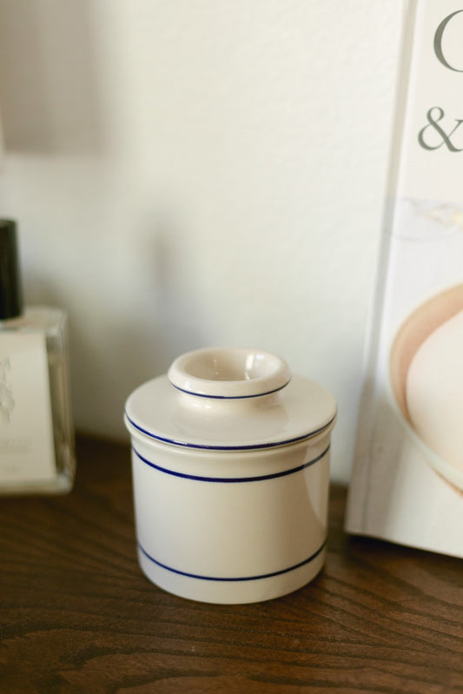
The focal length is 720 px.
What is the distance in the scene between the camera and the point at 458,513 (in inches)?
17.8

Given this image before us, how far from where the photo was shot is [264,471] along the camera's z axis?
15.6 inches

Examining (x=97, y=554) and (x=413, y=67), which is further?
(x=97, y=554)

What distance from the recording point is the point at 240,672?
373mm

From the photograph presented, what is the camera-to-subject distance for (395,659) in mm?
382

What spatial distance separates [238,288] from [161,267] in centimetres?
7

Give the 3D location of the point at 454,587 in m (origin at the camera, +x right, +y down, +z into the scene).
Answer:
(0.14, 0.15, 0.44)

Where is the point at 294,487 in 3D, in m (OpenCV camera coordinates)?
(0.04, 0.08, 0.41)

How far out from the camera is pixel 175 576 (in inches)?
16.9

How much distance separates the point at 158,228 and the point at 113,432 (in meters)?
0.19

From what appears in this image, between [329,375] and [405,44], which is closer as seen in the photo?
[405,44]

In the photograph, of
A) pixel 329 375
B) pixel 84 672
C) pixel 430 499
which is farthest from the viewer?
pixel 329 375

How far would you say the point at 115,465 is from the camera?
1.96ft

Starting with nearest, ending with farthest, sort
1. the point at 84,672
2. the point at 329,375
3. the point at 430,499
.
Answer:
1. the point at 84,672
2. the point at 430,499
3. the point at 329,375

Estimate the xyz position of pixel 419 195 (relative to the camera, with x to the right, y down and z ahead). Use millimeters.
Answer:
(108, -87, 416)

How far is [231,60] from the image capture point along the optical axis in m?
0.50

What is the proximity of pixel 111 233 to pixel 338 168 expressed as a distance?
194mm

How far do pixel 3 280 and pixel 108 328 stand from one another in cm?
12

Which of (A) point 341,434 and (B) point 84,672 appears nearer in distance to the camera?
(B) point 84,672

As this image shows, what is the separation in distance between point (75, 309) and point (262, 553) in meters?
0.30

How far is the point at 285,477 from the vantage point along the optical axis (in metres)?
0.40

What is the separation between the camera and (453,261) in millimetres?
421

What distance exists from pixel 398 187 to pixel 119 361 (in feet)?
0.98
